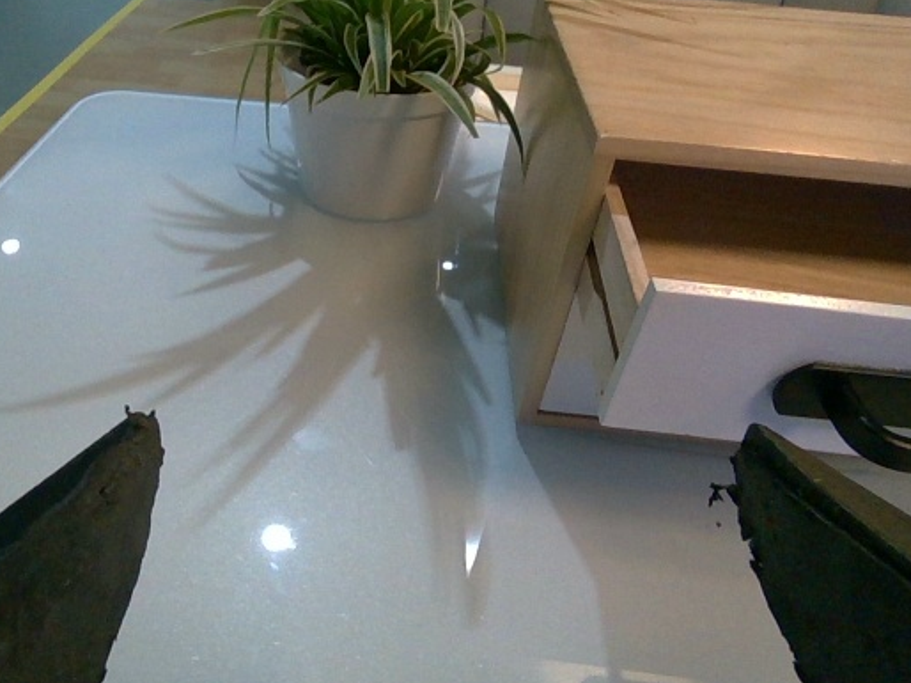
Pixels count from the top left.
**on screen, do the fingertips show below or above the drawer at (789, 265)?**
below

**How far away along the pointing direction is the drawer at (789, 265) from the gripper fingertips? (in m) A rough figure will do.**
0.27

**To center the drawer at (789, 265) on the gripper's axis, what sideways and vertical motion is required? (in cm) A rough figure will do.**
right 23, down 12

